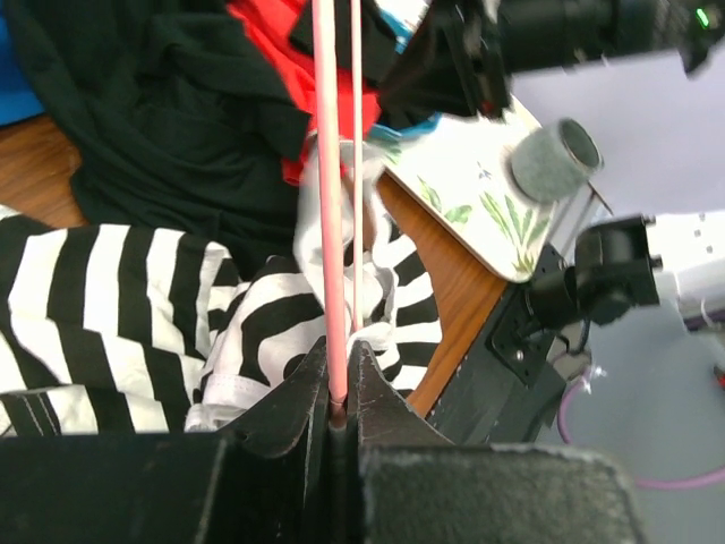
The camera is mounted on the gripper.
(1) Depth-wise, how much farther is the spot at column 681, row 84 than the spot at column 605, row 297? (in centimeters)
Solution: 15.5
(2) How much deeper does the spot at column 670, row 185 sit in the image than the spot at column 207, row 243? (in centimeters)
Solution: 31.6
(3) Depth to the spot at column 135, row 94, please. (in centimeters)
Solution: 32.0
(4) What's the distance to the spot at column 126, row 162 from the camera position? (in centimeters)
Solution: 30.3
(5) Is the spot at column 113, row 271 more distant from the camera than 40 cm? Reply YES or NO.
Solution: NO
(6) I'm wondering how far the spot at column 113, row 271 is from the spot at column 670, row 185. (in centimeters)
Solution: 71.2
